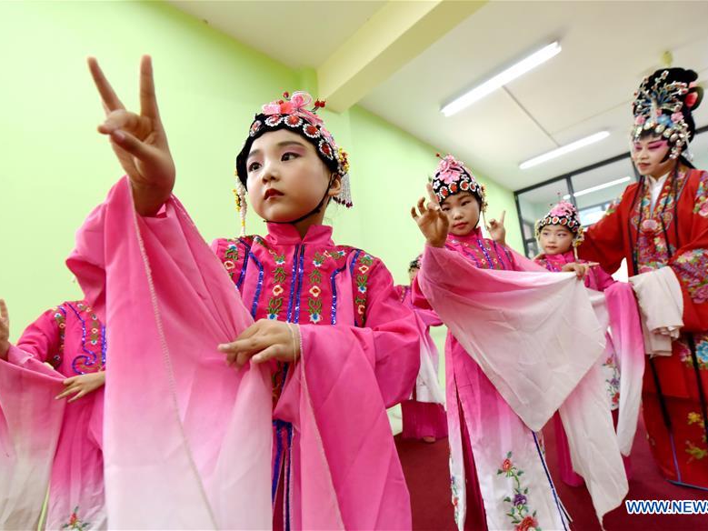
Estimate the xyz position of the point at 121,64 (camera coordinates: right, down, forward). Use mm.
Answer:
(-1293, -1121, 2051)

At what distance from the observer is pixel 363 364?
2.14ft

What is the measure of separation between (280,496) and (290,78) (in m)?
3.03

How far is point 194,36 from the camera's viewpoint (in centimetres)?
243

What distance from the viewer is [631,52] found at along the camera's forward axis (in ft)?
10.4

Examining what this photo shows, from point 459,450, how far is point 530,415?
264 mm

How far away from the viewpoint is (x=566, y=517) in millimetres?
1122

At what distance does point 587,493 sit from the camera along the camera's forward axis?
1626mm

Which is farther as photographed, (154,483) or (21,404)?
(21,404)

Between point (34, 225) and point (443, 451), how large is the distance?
253 centimetres

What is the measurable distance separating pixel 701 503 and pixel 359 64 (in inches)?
119

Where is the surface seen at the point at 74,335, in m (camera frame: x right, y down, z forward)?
(-1.02, 0.25, 1.35)

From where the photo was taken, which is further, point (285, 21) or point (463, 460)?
point (285, 21)

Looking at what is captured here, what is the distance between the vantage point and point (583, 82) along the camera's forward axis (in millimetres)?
3555

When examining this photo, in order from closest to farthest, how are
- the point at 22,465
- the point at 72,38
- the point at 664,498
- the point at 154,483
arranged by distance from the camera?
the point at 154,483
the point at 22,465
the point at 664,498
the point at 72,38

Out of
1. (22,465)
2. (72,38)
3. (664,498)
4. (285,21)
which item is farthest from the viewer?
(285,21)

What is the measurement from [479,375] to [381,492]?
0.72m

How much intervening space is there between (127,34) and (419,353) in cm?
250

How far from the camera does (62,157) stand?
5.75 ft

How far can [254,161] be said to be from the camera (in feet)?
2.88

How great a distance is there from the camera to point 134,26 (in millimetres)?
2168

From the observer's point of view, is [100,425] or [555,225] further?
[555,225]

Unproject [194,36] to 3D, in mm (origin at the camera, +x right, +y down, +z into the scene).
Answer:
(-1050, -1513, 2429)
